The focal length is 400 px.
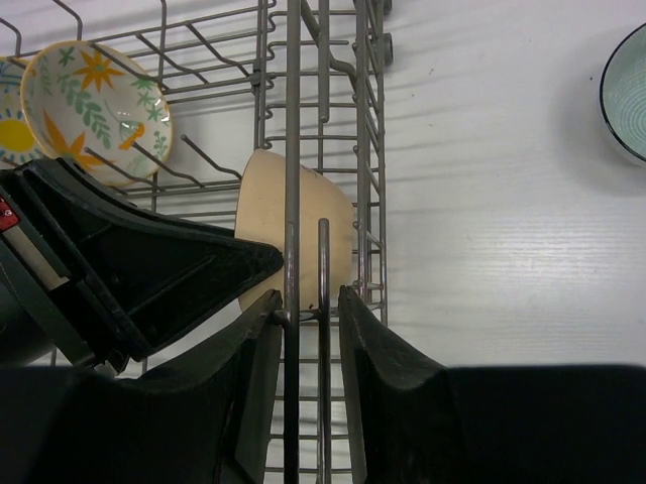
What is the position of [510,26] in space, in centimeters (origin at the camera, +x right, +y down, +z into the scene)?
(16.1, -18.9, 34.2)

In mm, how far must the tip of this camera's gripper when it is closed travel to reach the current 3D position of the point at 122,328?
92

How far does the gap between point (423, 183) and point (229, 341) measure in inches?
11.35

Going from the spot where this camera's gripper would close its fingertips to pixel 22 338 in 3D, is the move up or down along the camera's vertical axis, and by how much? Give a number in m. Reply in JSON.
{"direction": "down", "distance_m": 0.021}

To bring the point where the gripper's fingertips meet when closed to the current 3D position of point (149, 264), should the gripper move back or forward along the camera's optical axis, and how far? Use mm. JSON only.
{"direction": "forward", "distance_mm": 36}

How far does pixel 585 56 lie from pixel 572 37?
0.020 meters

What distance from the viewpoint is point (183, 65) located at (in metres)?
0.422

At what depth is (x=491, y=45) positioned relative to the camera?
344 millimetres

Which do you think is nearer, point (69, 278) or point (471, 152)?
point (69, 278)

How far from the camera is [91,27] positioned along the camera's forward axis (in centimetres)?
46.7

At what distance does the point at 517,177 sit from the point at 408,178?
8.9 centimetres

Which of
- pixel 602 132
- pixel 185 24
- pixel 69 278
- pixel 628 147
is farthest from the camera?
pixel 185 24

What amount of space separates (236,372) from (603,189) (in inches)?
13.34

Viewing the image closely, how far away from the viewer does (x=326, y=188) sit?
24.7 centimetres

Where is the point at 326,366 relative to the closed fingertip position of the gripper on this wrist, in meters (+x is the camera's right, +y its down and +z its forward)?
(0.006, 0.030, 0.011)

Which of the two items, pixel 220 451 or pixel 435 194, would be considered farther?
pixel 435 194

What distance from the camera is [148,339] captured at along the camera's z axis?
18.4 cm

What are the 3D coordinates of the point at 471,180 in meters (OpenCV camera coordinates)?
(0.125, -0.054, 0.338)

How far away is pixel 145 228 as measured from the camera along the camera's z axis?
0.596 feet

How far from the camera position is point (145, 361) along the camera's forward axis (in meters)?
0.388

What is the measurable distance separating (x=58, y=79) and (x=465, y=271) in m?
0.379

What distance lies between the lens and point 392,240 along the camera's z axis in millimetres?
351

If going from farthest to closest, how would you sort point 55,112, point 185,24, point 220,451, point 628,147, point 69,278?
point 185,24 > point 55,112 > point 628,147 > point 69,278 > point 220,451

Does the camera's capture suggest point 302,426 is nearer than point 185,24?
Yes

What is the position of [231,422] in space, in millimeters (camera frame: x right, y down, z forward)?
(-17, 32, 72)

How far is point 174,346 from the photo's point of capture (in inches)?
15.28

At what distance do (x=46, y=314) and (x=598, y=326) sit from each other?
355mm
